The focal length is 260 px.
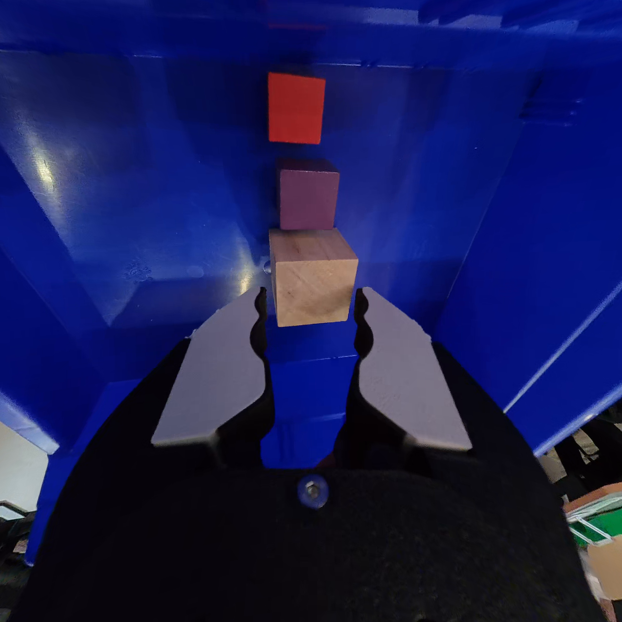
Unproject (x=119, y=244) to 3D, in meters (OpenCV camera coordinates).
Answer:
(-0.101, -0.035, 0.137)

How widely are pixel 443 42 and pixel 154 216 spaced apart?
5.34 inches

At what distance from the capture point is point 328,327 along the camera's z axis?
20.2 centimetres

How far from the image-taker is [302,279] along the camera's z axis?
0.396 ft

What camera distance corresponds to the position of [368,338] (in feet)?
0.313

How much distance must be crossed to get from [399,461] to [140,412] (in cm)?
6.7

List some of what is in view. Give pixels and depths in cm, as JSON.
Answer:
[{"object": "wooden cube", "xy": [313, 286], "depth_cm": 12.4}, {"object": "blue bin", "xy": [134, 201], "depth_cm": 12.6}, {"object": "red cube", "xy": [295, 107], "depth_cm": 9.7}]

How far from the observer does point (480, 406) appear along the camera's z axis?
0.070 metres

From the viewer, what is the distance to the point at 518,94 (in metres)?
0.123

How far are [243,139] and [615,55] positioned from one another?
0.462 ft

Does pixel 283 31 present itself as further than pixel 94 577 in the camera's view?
Yes

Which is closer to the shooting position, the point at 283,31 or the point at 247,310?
the point at 283,31

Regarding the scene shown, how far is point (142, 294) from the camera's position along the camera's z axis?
15.8 cm

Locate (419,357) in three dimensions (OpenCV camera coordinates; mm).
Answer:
(35, 15, 85)

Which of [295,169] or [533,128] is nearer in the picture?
[295,169]

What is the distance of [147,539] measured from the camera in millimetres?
43

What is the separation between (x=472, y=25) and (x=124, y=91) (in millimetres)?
120

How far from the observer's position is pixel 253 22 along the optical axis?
67mm
